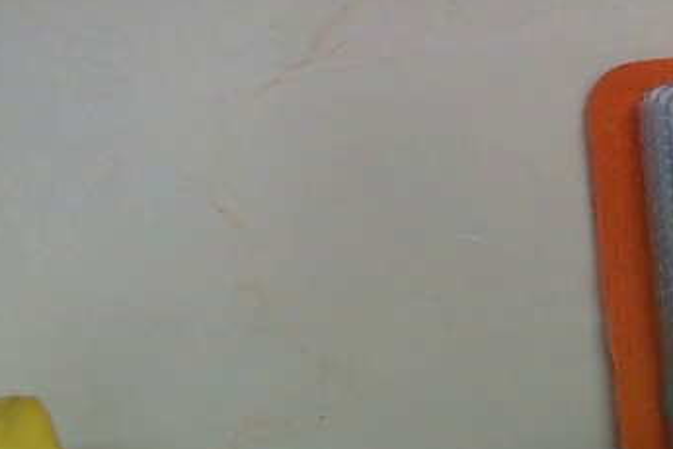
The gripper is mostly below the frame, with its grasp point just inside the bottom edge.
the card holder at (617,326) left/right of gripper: right
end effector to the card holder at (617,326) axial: 2.4 cm
